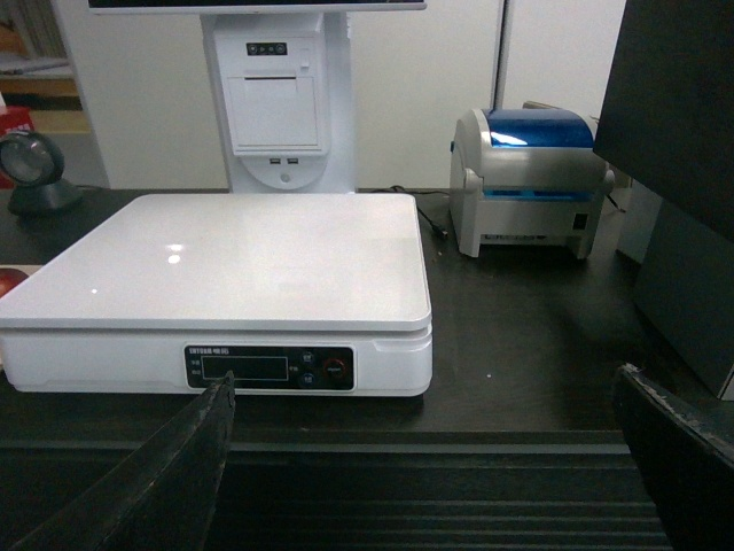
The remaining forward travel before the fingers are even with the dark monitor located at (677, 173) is 0.289 m.
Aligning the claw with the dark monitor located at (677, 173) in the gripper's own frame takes 0.223 m to the right and 0.036 m down.
